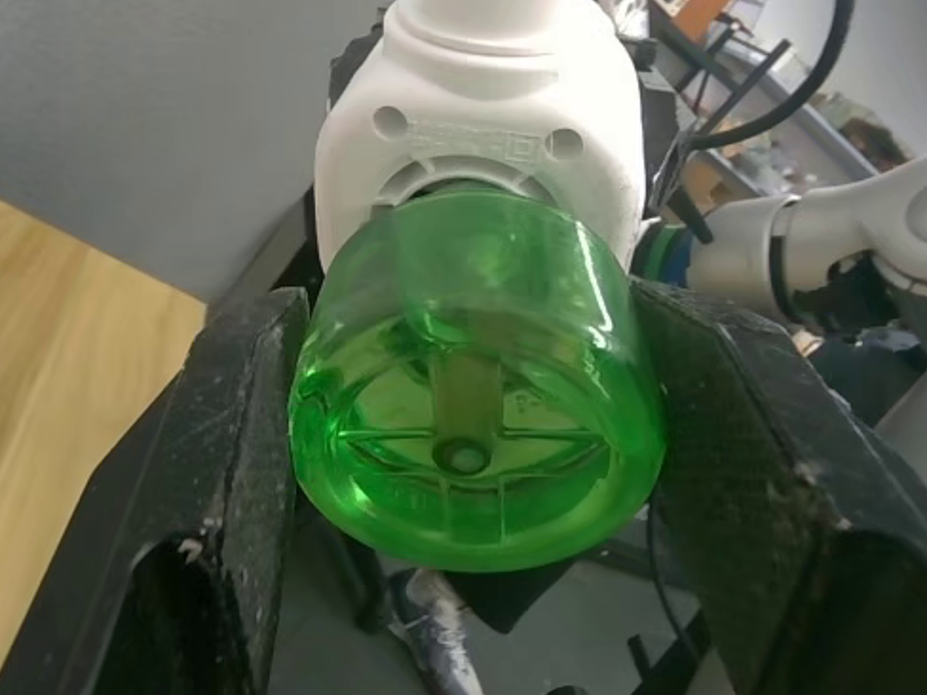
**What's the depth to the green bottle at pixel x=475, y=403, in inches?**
Approx. 3.3 inches

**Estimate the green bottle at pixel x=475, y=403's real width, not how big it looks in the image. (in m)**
Approx. 0.039 metres

